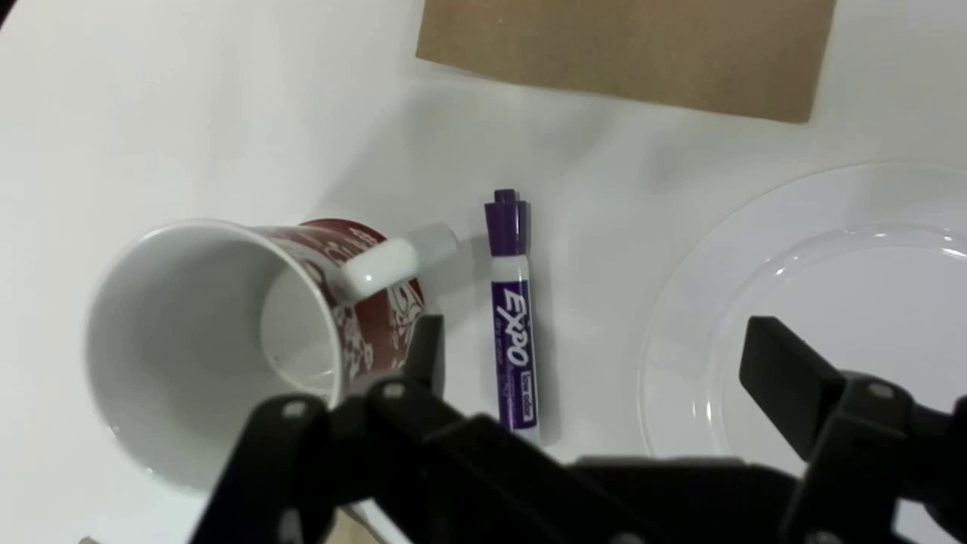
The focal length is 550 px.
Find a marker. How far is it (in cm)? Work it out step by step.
Position in the image: (513, 325)
Edge pixels: (491, 316), (531, 314)
Span in the image = sqrt((531 - 491)**2 + (316 - 314)**2) = 40 px
Physical span ~ 1.7 cm
Depth = focal length * physical span / span in the image = 550 * 1.7 / 40 = 23.4 cm
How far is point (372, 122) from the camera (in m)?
0.257
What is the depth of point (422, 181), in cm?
25.6
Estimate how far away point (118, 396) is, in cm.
19.2
